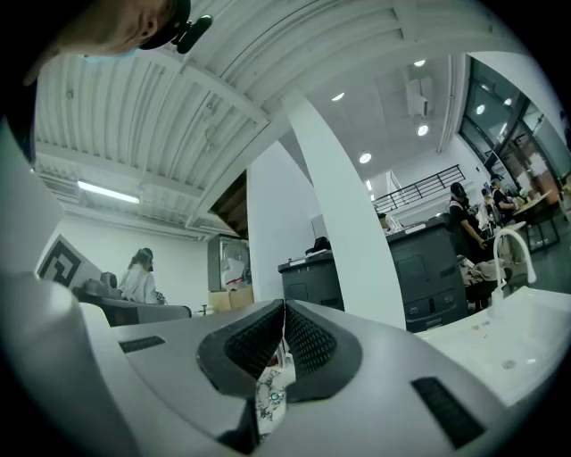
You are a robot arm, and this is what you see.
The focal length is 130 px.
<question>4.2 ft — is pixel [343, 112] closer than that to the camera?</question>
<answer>No</answer>
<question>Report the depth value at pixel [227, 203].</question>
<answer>Around 7.6 ft</answer>
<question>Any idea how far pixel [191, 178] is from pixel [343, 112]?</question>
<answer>Around 14.5 ft</answer>
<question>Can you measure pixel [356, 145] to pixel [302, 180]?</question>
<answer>Around 10.9 ft</answer>
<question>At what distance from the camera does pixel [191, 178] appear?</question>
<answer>Around 6.0 ft</answer>
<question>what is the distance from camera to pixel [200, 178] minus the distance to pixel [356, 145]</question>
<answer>Around -7.5 ft</answer>
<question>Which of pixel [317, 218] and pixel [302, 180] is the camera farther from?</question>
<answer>Pixel [302, 180]</answer>
